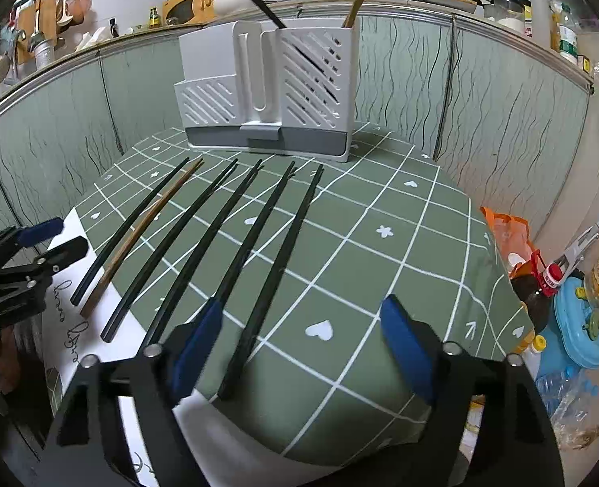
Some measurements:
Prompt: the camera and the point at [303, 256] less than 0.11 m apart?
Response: No.

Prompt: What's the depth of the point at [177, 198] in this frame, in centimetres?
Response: 24.2 cm.

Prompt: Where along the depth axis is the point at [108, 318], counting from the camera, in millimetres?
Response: 139 mm.

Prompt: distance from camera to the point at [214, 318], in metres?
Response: 0.101 m.

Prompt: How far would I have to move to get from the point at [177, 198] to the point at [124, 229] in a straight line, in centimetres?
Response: 6.9 cm.

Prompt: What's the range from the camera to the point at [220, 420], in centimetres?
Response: 10.0 cm.

